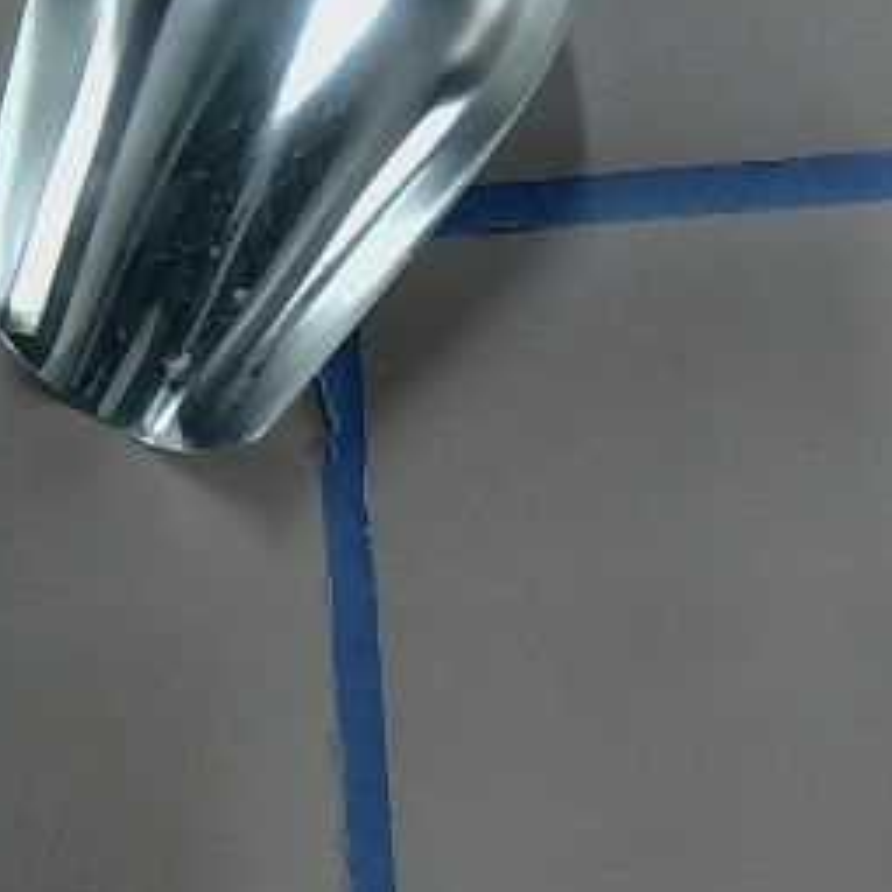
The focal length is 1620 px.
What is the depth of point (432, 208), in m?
0.303
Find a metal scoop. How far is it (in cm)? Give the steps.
Position in the image: (299, 1)
Opposite edges: (22, 28), (488, 155)
Size in pixels = sqrt((488 - 22)^2 + (155 - 28)^2) = 483 px
True size: about 9.3 cm
Distance from the camera = focal length * true size / size in pixels = 1620 * 9.3 / 483 = 31.2 cm
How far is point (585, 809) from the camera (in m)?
0.339
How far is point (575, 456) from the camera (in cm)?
33.6
